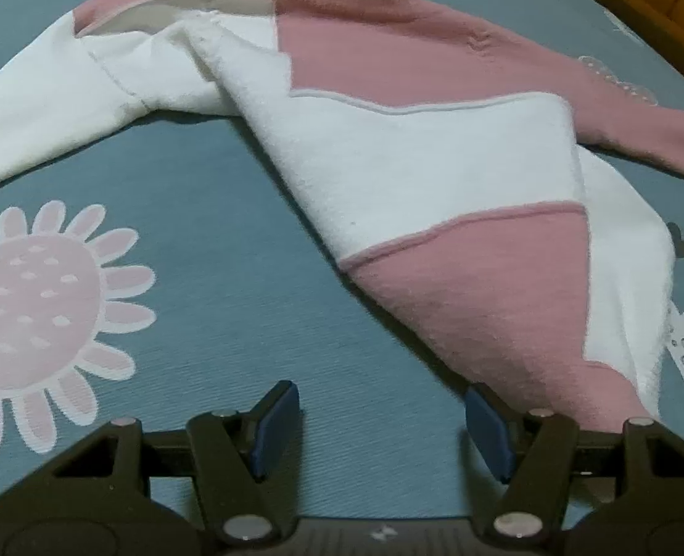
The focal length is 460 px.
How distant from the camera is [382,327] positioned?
209 mm

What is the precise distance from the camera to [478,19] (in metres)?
0.381

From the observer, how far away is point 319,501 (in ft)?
0.525

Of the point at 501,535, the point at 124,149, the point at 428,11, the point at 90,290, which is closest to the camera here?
the point at 501,535

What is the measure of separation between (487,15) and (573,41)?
0.451 feet

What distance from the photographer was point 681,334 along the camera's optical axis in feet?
0.792

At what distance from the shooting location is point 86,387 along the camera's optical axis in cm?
16.7

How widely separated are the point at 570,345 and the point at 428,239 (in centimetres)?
7.4

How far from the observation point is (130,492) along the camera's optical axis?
68 millimetres

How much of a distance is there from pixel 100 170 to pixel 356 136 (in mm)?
148

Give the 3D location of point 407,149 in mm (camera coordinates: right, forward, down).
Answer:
(32, 222, -64)

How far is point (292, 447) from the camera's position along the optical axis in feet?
0.561

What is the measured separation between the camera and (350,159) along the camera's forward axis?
0.720 ft

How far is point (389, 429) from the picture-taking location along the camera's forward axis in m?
0.182

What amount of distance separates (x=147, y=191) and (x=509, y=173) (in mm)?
188

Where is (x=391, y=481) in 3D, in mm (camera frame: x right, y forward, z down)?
(18, 169, 80)

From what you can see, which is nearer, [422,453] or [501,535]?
[501,535]

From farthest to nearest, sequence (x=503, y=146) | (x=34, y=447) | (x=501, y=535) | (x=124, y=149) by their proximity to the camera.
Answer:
(x=124, y=149) → (x=503, y=146) → (x=34, y=447) → (x=501, y=535)

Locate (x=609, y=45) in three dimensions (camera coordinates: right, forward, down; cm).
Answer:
(39.8, 54.9, -35.8)

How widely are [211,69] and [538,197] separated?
8.42 inches

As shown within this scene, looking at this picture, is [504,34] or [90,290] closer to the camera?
[90,290]

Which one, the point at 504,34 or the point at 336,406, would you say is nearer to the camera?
the point at 336,406

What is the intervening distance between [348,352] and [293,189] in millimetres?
86
